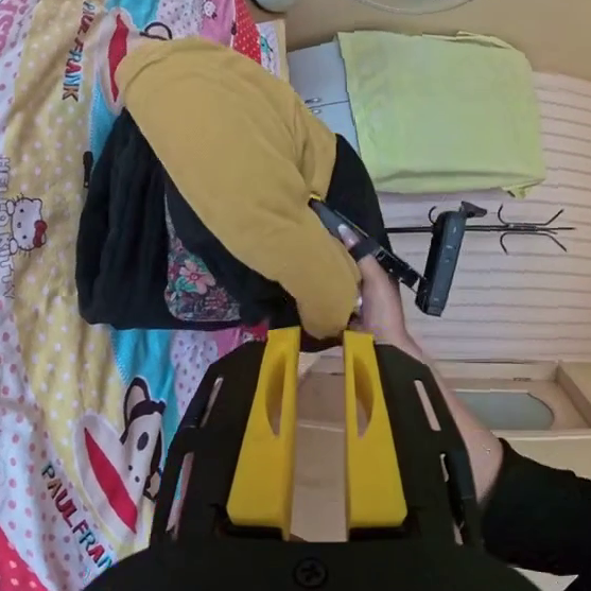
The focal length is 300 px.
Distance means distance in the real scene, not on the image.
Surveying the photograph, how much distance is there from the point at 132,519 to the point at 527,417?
2.022 meters

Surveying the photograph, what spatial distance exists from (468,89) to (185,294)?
5.444 ft

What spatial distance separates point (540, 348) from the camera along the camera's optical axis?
1.695 metres

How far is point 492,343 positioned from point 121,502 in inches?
88.01

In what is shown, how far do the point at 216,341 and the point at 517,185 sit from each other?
5.666 ft

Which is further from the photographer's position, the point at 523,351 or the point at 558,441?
the point at 523,351

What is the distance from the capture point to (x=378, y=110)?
1.300m

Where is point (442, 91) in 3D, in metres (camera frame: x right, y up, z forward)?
(0.685, 1.037, 1.193)

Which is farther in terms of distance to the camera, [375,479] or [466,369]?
[466,369]

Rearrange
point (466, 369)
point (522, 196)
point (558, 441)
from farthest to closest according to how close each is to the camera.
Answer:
point (466, 369) → point (522, 196) → point (558, 441)

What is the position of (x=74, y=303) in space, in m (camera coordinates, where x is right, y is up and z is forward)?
(-0.229, -0.001, 0.266)

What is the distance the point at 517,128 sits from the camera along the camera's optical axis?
3.790ft

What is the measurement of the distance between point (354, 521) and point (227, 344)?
1.521 feet

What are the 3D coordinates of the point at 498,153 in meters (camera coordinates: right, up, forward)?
(0.981, 0.755, 1.208)

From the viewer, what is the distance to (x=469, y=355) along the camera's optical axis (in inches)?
74.40

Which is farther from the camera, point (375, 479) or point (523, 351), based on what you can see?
point (523, 351)

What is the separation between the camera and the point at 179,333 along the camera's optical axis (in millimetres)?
421

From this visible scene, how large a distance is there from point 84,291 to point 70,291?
20 millimetres

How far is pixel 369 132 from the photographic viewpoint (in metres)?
1.342

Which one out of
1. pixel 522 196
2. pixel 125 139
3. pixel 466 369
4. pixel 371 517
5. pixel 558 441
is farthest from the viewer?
pixel 466 369

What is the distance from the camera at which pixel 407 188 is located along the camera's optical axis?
1.455 meters

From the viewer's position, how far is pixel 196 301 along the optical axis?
29.0cm

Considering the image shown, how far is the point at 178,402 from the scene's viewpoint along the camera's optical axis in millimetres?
396
